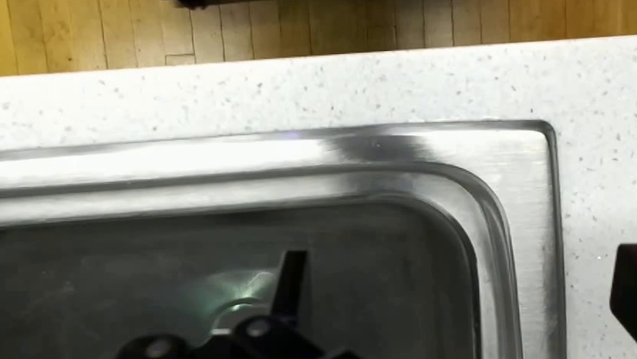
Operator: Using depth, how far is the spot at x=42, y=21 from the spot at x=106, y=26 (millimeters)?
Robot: Looks like 133 millimeters.
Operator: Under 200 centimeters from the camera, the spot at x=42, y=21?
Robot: yes
